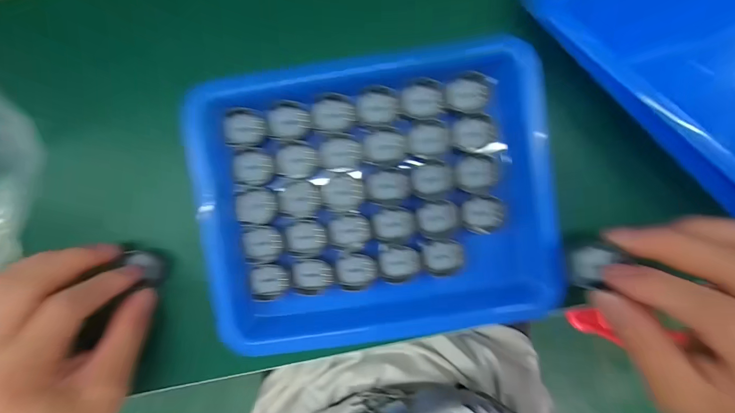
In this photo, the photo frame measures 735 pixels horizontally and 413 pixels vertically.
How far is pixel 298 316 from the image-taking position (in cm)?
21.5

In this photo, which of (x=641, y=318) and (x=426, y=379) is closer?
(x=641, y=318)

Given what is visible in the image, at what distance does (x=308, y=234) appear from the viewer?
0.218 meters

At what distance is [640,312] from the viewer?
0.160 metres

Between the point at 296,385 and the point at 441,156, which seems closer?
the point at 441,156

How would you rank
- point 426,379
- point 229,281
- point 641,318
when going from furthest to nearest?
point 426,379 > point 229,281 > point 641,318

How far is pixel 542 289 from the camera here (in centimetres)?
20.6

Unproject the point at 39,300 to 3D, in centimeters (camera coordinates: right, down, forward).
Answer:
(-18.2, 5.2, 17.9)

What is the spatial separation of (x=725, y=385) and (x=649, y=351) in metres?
0.026

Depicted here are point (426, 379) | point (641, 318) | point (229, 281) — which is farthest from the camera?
point (426, 379)

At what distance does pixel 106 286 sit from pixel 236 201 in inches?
3.61

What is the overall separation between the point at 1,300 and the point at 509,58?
320mm

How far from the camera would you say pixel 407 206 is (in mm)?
217

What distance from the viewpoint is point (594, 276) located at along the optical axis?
6.87 inches

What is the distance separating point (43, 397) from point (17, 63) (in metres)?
0.206

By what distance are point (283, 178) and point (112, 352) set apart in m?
0.152

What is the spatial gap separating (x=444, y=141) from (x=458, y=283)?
97 millimetres

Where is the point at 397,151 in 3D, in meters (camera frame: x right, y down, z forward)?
(0.020, -0.037, 0.215)

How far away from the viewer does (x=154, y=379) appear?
22.7 cm

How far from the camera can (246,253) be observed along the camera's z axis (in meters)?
0.217

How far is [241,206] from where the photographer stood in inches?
8.50

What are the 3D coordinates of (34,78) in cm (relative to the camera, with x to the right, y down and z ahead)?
(-22.7, -8.8, 22.0)

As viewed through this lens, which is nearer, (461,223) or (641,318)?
(641,318)
